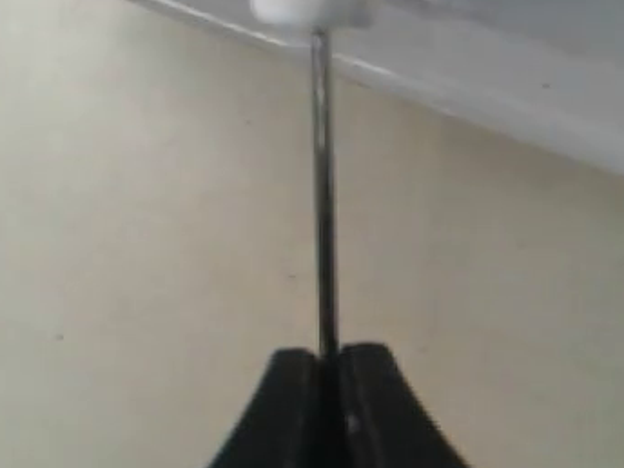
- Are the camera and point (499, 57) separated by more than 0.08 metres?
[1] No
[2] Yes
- 2
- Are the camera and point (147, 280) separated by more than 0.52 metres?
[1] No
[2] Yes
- 1
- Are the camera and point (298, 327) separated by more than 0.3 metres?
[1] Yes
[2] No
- 2
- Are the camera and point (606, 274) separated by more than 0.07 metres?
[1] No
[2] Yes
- 2
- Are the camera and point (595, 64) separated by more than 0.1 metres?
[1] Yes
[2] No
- 1
